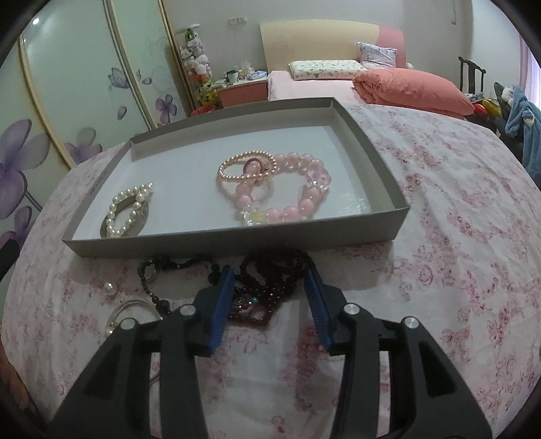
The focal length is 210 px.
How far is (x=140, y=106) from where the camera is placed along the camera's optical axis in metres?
1.154

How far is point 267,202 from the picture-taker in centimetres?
17.3

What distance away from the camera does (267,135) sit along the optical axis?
0.247 meters

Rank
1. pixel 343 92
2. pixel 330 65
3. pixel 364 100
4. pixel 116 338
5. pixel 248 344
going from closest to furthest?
1. pixel 116 338
2. pixel 248 344
3. pixel 364 100
4. pixel 343 92
5. pixel 330 65

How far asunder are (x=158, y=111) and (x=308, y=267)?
1828 mm

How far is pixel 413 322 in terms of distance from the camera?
0.063m

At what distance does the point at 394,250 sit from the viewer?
129 millimetres

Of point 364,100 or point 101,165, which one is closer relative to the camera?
point 101,165

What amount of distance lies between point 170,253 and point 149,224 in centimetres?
6.2

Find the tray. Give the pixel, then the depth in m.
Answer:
(237, 241), 0.127 m

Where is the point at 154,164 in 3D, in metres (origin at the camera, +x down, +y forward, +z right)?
(-0.080, 0.257, -0.164)

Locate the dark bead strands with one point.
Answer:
(271, 284)

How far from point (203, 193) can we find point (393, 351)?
19.5cm

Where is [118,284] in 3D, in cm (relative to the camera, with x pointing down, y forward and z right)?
(5.7, 14.2, -13.5)

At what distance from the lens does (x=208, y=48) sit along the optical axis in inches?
58.66

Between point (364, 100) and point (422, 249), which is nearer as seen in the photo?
point (422, 249)

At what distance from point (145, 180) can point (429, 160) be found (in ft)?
1.172

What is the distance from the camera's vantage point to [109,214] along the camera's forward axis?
0.183 metres

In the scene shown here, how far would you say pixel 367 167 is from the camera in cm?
16.7
